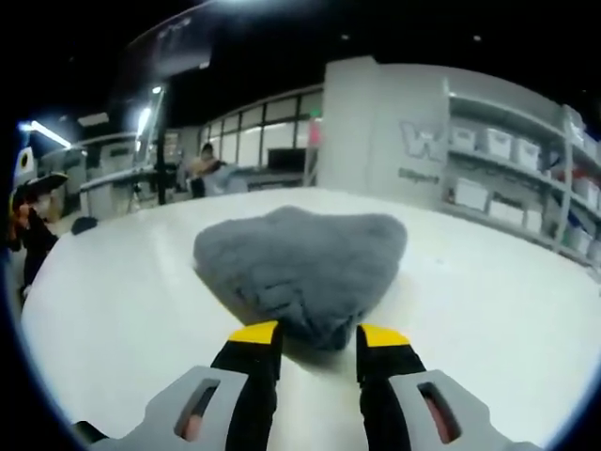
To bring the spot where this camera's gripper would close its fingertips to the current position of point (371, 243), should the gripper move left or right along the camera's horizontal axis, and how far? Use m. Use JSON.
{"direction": "right", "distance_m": 0.042}

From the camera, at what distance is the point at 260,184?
7.218 feet

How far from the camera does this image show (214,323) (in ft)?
0.446

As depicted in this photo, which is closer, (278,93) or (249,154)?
(278,93)

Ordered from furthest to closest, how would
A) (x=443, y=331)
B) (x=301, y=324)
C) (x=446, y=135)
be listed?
(x=446, y=135) > (x=443, y=331) > (x=301, y=324)

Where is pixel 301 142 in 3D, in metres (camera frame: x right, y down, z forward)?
(-0.211, -1.770, 3.568)

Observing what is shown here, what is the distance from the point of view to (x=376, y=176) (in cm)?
247.4

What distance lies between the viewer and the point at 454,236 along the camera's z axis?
425 mm

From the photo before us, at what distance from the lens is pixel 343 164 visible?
2.574 meters

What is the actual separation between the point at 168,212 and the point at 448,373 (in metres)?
0.617

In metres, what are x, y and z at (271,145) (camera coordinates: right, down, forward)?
(-0.893, -1.937, 3.987)

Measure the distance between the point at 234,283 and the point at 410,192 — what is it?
2.544 meters

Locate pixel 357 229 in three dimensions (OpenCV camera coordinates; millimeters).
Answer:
(47, -5, 206)

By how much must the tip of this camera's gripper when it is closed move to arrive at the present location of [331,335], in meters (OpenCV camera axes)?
(0.000, 0.005, -0.020)

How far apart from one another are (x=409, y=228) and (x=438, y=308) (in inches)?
12.30

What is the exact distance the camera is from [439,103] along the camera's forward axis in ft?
5.615

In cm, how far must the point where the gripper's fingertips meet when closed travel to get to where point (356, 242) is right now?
7.5

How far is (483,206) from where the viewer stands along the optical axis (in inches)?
57.73

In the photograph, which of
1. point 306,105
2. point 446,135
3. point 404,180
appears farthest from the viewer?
point 306,105

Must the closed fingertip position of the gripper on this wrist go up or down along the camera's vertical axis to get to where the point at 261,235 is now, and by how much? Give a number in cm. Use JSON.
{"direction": "up", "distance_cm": 5.4}

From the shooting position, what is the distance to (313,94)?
3143mm

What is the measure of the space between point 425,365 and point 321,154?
2.832 m

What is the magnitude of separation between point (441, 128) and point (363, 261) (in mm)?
2603

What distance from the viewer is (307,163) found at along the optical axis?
8.587 feet

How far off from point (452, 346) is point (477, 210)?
211.0cm

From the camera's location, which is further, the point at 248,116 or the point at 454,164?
the point at 248,116

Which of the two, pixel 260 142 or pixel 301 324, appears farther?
pixel 260 142
